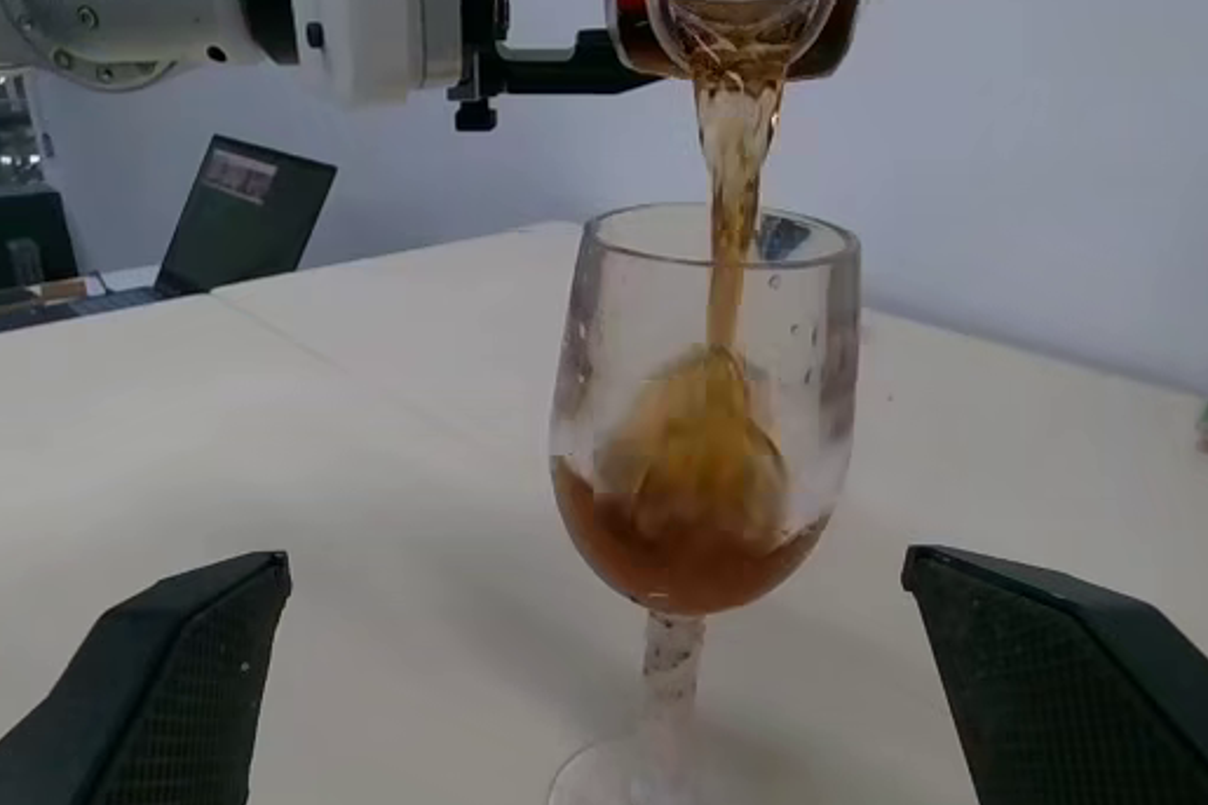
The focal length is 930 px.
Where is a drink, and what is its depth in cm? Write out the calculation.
Location: (676, 569)
Edges: (567, 526), (789, 576)
Apparent span = sqrt((789 - 567)**2 + (576 - 526)**2) = 228 px
True span ~ 5.7 cm
Distance = focal length * true span / apparent span = 930 * 5.7 / 228 = 23.2 cm
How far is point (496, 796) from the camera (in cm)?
29.1
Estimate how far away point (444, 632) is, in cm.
36.4
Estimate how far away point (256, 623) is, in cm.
9.2
